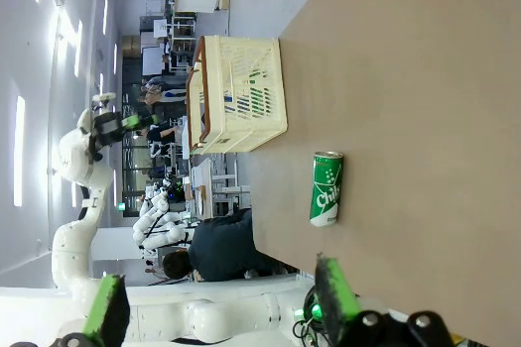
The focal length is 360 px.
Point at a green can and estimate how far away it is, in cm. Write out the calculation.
Pixel: (327, 163)
Edges: (312, 188), (339, 190)
Apparent span = √((339 − 312)² + (190 − 188)²) = 27 px
Actual span ≈ 4.9 cm
Distance from the camera = focal length × actual span / apparent span = 360 × 4.9 / 27 = 65.3 cm
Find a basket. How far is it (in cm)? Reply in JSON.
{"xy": [235, 95], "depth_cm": 85.0}
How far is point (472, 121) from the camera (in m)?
0.33
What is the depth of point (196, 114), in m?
1.20
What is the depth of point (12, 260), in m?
2.66
